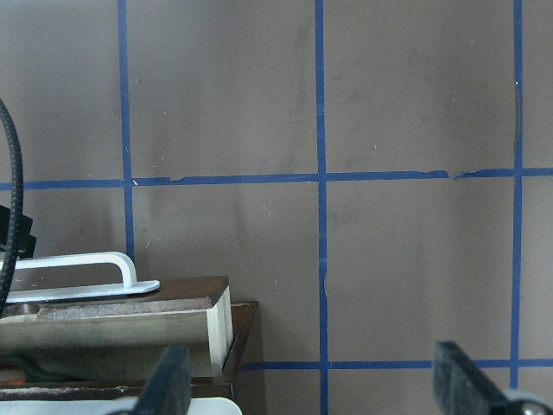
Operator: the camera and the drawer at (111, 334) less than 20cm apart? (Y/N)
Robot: N
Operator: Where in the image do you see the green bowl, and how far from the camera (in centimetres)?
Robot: no green bowl in view
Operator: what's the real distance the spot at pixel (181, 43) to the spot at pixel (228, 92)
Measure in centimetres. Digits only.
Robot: 8
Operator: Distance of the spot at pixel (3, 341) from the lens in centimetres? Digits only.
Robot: 39
